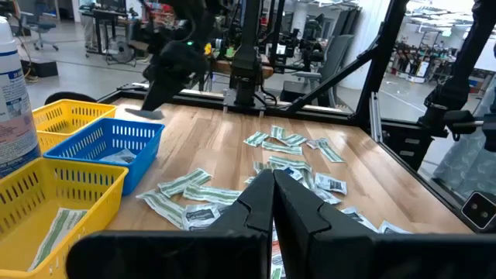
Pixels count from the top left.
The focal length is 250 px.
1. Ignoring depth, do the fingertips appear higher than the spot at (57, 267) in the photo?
Yep
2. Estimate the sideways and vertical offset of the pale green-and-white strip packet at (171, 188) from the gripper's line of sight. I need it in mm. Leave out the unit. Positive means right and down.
-129, 140
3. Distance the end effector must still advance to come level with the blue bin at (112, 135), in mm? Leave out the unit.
331
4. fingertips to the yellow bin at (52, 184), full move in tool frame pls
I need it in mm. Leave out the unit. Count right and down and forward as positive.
-262, 104, 182
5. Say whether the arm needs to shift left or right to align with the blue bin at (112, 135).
left
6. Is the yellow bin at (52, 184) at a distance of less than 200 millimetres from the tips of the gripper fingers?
Nope
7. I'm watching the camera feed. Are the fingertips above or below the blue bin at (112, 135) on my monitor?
Below
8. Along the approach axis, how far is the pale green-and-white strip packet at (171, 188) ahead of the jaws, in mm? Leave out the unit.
234
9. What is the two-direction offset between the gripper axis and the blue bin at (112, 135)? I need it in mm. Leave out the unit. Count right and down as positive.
-259, 87
